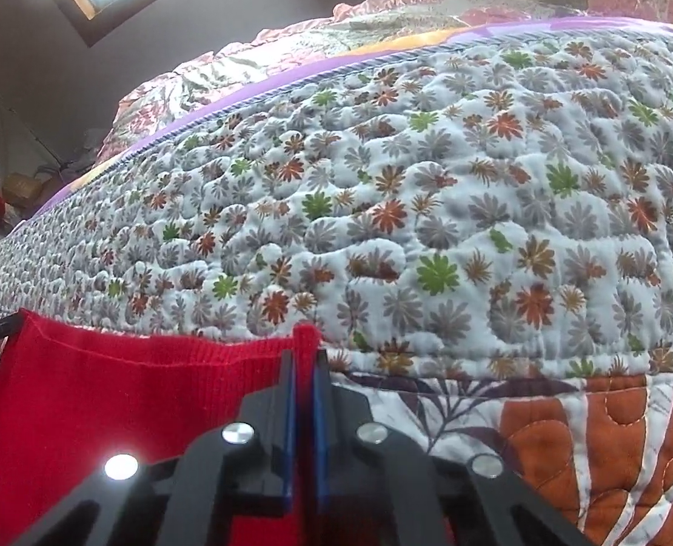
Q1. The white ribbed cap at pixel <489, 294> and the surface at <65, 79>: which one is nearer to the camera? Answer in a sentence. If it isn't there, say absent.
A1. absent

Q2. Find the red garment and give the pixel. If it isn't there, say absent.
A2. <106, 408>

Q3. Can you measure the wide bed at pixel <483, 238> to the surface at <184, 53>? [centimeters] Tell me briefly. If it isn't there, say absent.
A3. approx 192.7 centimeters

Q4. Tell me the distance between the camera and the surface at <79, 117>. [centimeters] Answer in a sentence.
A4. Its depth is about 181.0 centimeters.

